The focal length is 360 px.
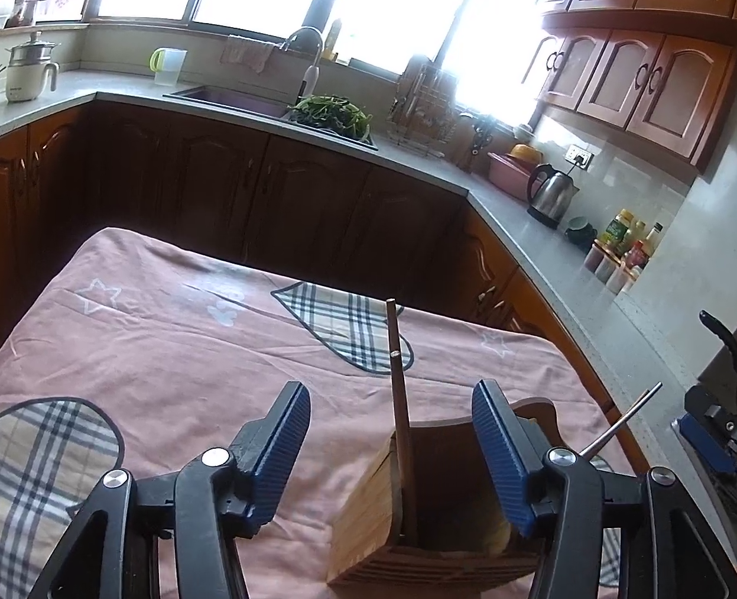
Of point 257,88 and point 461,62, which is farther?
point 461,62

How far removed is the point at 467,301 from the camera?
3.520ft

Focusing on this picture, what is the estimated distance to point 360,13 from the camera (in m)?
1.39

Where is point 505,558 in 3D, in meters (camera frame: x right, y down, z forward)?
(0.077, 0.152, 0.162)

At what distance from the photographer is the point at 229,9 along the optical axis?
129.7cm

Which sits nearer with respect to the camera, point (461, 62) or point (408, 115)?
point (408, 115)

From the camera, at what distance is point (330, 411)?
34.9 centimetres

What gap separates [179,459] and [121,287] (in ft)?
0.76

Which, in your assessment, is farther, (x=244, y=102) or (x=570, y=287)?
(x=244, y=102)

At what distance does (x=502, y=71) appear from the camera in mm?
1586

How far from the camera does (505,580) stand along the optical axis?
20.5cm

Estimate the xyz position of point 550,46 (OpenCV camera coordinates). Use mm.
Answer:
(827, -1175, 1233)

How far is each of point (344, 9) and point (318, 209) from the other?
3.648 ft

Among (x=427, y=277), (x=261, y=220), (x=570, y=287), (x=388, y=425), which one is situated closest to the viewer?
(x=388, y=425)

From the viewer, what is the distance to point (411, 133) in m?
1.45

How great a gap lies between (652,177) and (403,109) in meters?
1.03

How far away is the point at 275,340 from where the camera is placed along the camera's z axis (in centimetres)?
40.2

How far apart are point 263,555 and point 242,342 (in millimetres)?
227

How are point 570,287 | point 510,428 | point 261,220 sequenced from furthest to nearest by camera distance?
point 261,220
point 570,287
point 510,428

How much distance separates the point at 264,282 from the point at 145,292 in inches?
6.37

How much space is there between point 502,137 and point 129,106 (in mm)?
1630

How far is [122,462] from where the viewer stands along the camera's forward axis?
221 millimetres

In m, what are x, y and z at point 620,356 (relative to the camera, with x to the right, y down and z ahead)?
(0.493, 0.116, 0.588)
